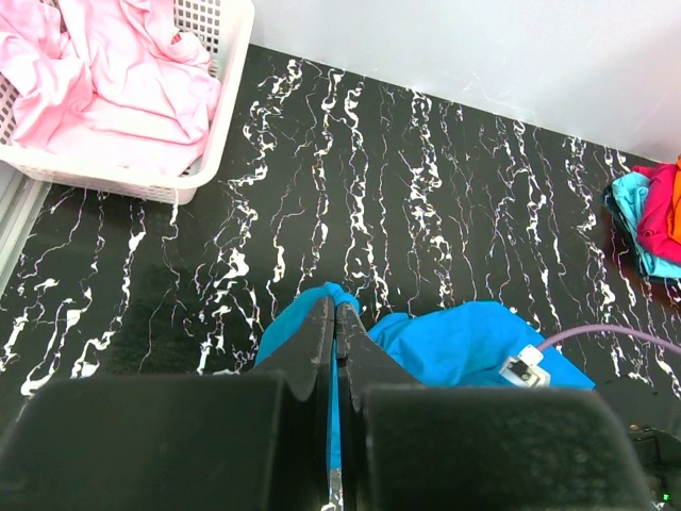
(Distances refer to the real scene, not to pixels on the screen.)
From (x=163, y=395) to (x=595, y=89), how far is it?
0.919m

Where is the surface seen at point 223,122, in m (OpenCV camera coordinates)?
(-0.139, -0.161, 0.488)

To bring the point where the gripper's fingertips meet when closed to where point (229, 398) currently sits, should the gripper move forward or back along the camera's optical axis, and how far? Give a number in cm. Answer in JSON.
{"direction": "back", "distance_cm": 11.6}

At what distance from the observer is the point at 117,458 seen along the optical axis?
0.099 feet

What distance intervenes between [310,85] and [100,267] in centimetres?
43.8

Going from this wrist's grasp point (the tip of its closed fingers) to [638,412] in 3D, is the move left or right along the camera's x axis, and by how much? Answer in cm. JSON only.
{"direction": "right", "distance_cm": 25.1}

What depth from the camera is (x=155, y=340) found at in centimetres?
46.1

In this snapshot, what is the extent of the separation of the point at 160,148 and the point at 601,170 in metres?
0.820

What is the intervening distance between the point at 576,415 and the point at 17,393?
516 millimetres

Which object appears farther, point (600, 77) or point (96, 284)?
point (600, 77)

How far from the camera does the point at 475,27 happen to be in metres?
0.652

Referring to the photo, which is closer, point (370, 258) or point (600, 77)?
point (370, 258)

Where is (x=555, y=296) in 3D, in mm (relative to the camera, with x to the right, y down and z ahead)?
(340, 59, 656)

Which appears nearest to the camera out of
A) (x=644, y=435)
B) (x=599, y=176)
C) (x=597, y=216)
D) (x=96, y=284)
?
(x=644, y=435)

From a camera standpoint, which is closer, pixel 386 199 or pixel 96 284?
pixel 96 284

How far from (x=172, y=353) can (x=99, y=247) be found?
0.156 m

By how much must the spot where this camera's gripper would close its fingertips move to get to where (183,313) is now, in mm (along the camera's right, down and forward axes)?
(-183, 44, 333)

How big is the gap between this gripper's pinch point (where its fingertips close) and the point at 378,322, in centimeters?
40.7

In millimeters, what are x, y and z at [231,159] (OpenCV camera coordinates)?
(-158, -143, 591)

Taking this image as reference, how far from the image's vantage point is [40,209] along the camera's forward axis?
485mm

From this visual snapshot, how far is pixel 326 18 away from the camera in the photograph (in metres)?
0.653

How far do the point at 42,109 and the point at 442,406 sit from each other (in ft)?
1.895

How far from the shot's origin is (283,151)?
62.3cm

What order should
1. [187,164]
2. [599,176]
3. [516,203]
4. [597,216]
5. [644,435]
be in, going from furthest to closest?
[599,176] → [597,216] → [516,203] → [187,164] → [644,435]

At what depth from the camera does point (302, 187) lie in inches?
23.82

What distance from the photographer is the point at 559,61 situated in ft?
2.296

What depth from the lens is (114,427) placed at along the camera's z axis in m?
0.031
